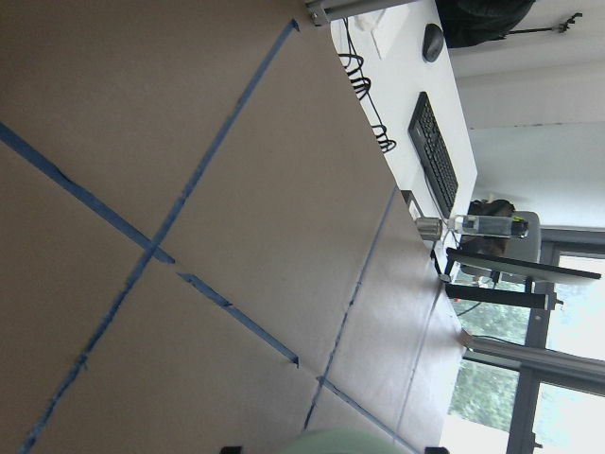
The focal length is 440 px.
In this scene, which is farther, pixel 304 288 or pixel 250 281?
pixel 304 288

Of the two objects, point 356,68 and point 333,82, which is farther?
point 356,68

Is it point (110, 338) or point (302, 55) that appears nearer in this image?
point (110, 338)

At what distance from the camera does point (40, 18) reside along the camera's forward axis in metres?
0.313

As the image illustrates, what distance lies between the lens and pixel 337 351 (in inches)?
25.78

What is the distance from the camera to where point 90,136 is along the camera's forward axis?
34.5 cm

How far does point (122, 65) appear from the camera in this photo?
1.195 ft

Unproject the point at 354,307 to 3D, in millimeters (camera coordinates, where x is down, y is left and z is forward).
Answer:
(123, -80, 689)

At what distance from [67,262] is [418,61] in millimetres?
948

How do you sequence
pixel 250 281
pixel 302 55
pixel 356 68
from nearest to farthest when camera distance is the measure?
pixel 250 281, pixel 302 55, pixel 356 68

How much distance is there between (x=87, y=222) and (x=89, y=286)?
0.050 m

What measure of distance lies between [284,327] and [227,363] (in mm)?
97

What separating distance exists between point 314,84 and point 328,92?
0.033 m

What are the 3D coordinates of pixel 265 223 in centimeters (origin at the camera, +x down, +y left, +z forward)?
(-0.7, 4.4, 51.4)

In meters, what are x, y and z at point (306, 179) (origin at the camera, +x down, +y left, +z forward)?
(-0.066, -0.005, 0.574)

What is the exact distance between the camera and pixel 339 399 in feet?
2.177

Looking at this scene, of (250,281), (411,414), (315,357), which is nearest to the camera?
(250,281)

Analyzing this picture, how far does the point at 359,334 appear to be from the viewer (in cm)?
70.6

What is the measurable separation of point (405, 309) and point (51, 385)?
0.647 metres

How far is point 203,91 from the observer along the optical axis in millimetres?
433

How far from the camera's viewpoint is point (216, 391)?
1.516 feet

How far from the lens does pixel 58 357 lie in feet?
1.089

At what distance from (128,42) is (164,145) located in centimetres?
8.9
